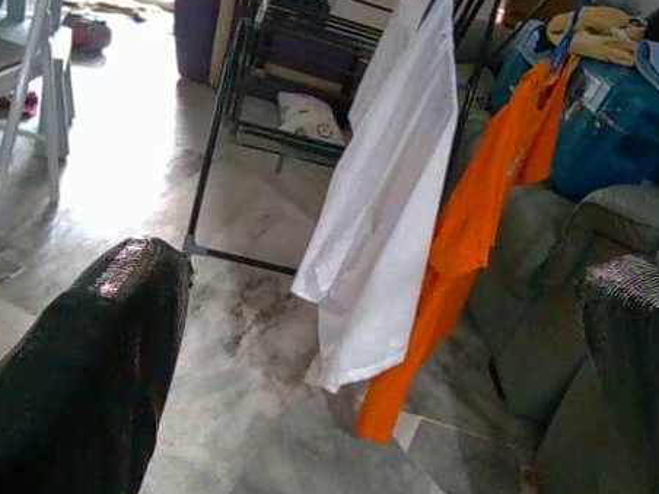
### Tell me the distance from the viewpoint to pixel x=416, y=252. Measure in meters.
0.770 metres

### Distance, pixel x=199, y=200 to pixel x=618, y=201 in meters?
0.838 metres

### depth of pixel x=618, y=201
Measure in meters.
1.015 metres

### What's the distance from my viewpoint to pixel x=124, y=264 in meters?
0.084 metres

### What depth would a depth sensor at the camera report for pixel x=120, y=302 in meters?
0.076 metres

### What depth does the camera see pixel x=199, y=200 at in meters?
1.295 metres

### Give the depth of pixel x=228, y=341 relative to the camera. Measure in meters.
1.171 metres

